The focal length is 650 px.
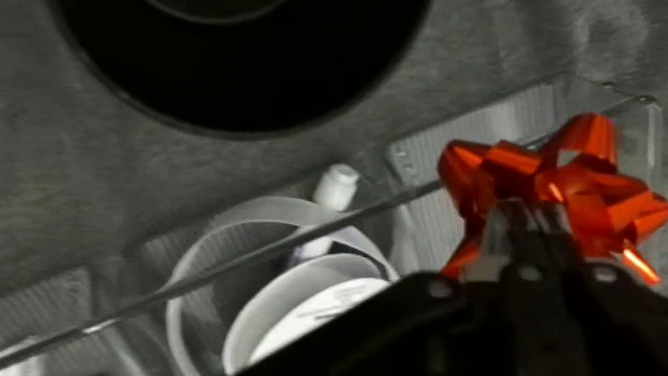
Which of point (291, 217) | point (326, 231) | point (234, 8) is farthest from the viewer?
point (291, 217)

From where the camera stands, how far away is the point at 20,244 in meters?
0.273

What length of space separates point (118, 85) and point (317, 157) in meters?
0.145

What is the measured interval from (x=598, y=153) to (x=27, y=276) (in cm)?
22.8

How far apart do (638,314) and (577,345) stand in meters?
0.017

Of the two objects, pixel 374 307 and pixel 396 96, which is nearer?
pixel 374 307

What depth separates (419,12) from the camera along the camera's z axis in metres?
0.156

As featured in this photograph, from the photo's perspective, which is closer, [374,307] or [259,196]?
[374,307]

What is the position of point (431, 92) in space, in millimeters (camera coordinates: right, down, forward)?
(43, -42, 286)

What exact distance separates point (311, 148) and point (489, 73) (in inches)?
3.43

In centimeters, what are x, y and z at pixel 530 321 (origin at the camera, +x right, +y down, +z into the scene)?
(3.1, 2.1, 10.2)

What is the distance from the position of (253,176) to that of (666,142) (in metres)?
0.222

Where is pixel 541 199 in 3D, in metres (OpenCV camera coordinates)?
(0.052, 0.003, 0.158)

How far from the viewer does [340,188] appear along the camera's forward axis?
28.2 cm

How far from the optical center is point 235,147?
275 mm

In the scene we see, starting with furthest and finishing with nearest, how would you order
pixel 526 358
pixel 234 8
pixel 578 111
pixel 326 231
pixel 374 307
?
pixel 578 111, pixel 326 231, pixel 234 8, pixel 374 307, pixel 526 358

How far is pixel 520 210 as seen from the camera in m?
0.156

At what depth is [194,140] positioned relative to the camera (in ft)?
0.884

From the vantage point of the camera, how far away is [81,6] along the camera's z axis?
0.154m

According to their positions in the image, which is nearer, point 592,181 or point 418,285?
point 418,285

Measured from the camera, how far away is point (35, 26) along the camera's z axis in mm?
235

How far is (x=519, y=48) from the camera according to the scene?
0.286 metres

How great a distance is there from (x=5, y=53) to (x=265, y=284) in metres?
0.135
